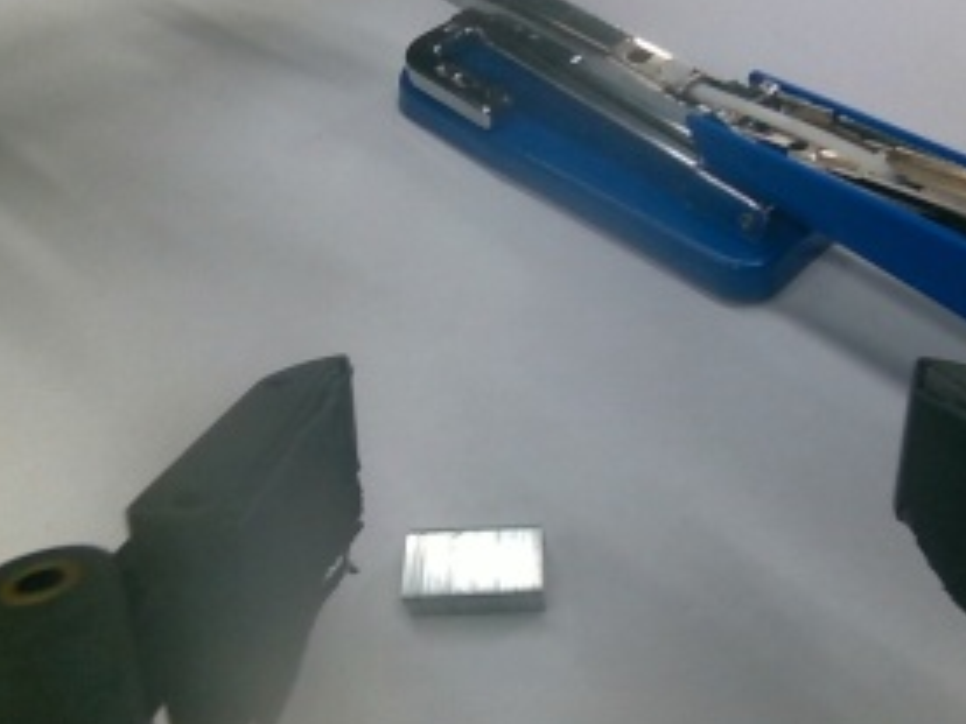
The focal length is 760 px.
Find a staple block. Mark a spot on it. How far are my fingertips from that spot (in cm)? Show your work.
Where the fingertips would meet: at (618, 396), depth: about 11.2 cm
Staple block: at (470, 568), depth: about 13.0 cm
Ahead = object depth - fingertip depth = 13.0 - 11.2 = 1.8 cm
Right of the fingertips: about -2.4 cm
Down from the fingertips: about 3.0 cm
Total distance = sqrt(ahead^2 + right^2 + down^2) = sqrt(1.8^2 + (-2.4)^2 + 3.0^2) = 4.2 cm
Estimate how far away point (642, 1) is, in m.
0.265
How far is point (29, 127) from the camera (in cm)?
23.8
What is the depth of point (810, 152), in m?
0.158
